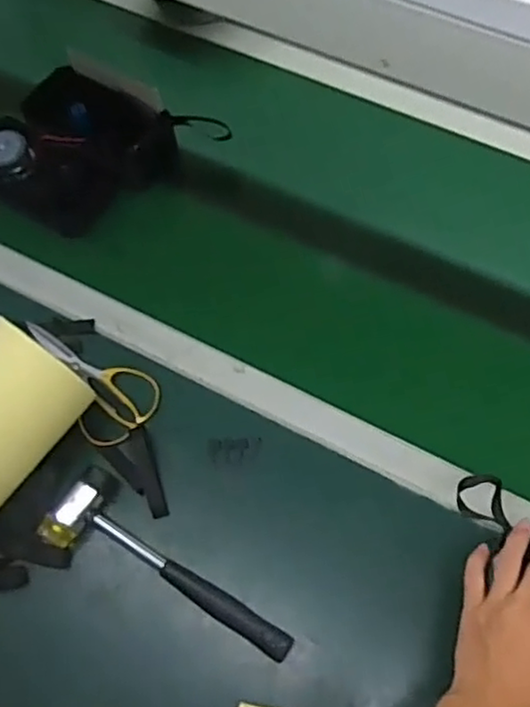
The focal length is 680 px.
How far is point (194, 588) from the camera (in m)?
0.612
